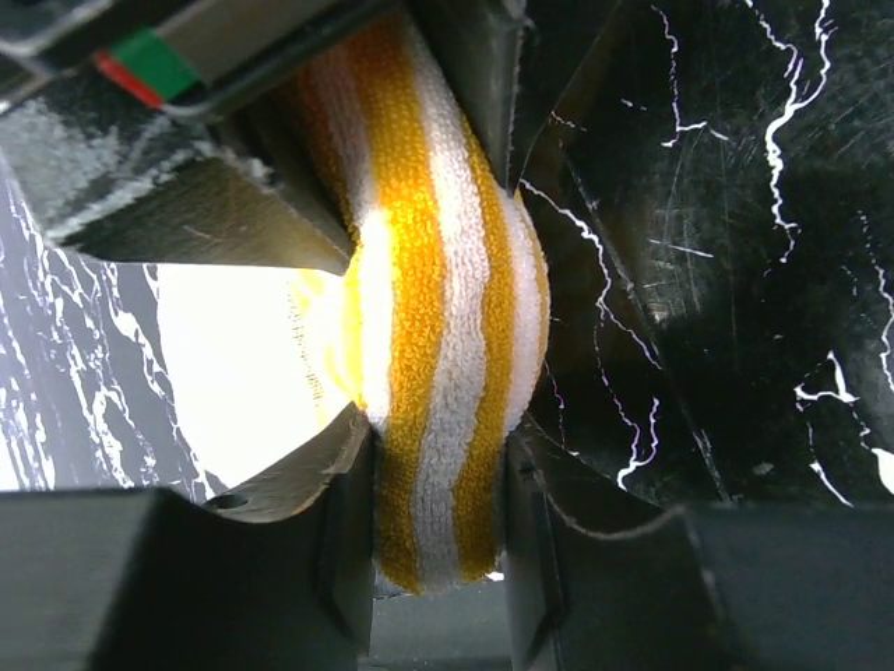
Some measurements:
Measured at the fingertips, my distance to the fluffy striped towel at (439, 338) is 5.0 centimeters.
